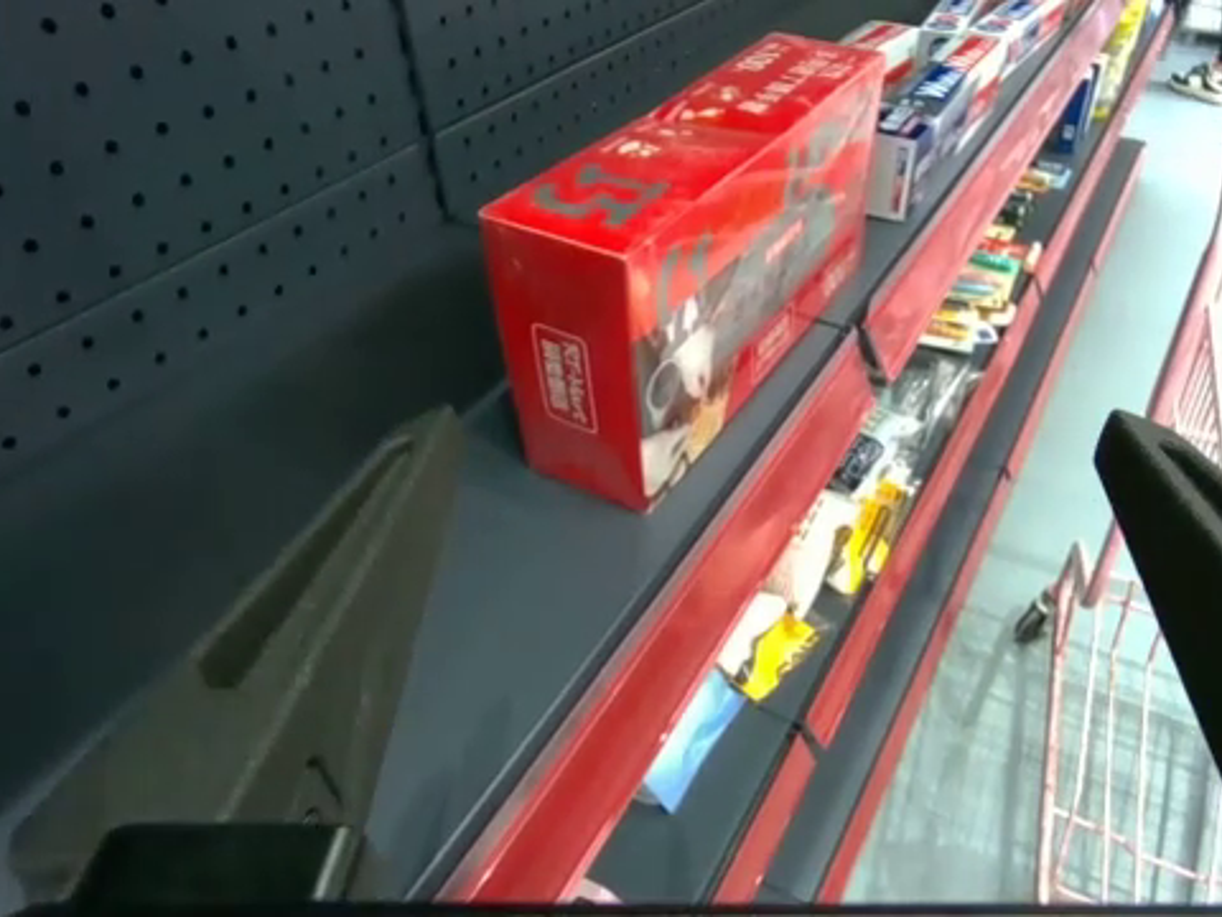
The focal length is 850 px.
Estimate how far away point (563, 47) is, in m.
0.673
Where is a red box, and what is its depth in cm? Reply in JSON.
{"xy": [675, 245], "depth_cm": 29.7}
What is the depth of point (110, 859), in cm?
6.5
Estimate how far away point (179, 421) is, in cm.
44.1
